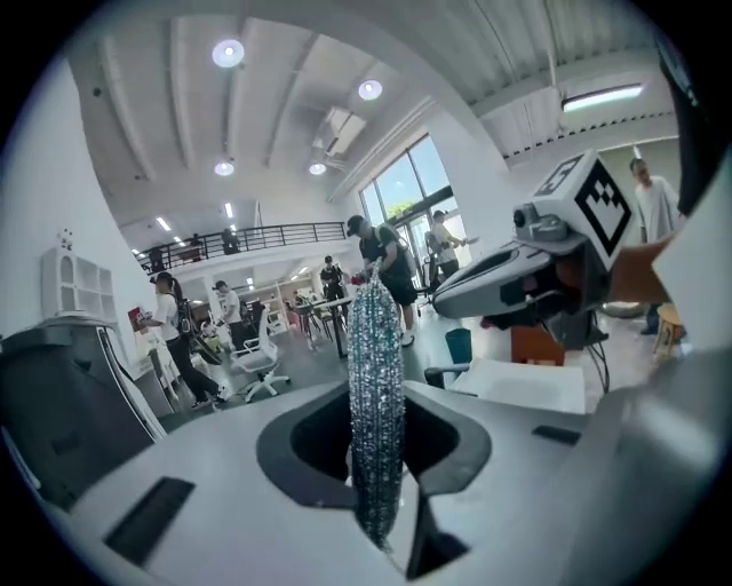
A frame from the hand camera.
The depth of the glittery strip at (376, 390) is 0.069 m.
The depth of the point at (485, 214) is 2.809 m.
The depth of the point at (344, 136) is 3.485 m.
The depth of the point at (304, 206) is 5.215 m.
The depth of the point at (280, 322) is 5.039 m.
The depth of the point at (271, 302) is 5.103 m.
